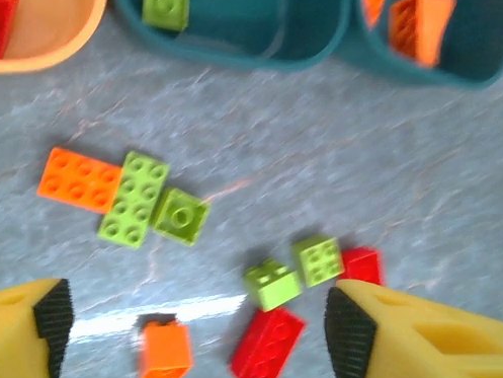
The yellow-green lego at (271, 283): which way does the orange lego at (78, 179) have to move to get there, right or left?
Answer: Right
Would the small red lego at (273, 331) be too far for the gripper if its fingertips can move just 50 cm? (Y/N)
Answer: N
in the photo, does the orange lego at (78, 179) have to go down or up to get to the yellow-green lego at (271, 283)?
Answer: Down
